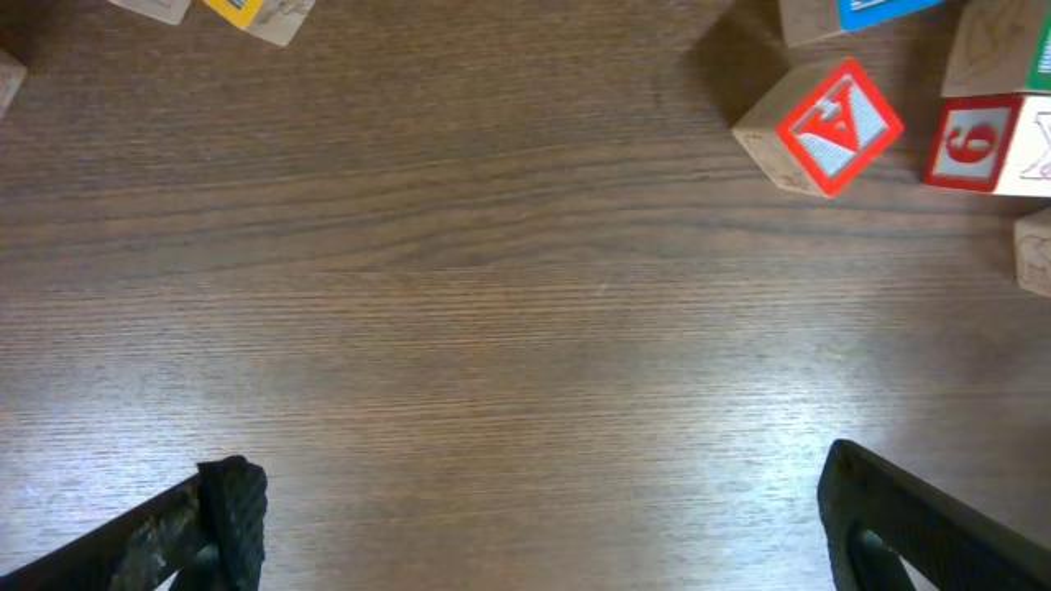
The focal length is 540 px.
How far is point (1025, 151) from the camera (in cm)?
16.7
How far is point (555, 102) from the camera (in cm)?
18.3
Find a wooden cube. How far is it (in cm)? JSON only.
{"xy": [815, 130], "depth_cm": 16.0}
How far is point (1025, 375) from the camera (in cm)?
22.5
